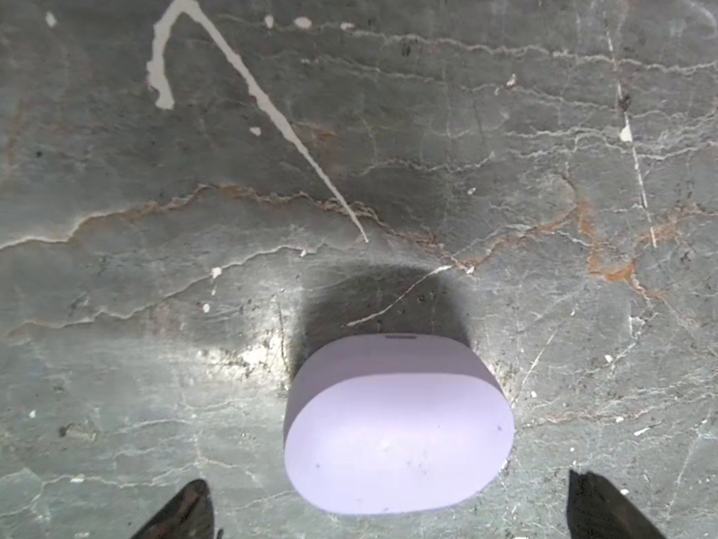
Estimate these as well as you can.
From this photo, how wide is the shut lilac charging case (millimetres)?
59 mm
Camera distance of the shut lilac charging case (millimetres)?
112 mm
